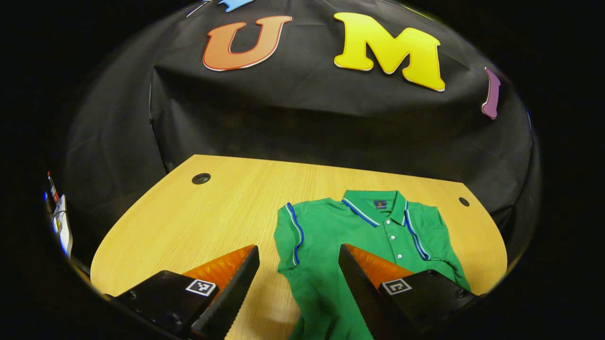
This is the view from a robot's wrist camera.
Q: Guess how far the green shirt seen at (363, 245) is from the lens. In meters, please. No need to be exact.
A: 0.21 m
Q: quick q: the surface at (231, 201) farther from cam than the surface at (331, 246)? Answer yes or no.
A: yes
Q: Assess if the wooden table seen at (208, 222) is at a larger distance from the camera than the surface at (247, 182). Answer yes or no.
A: no
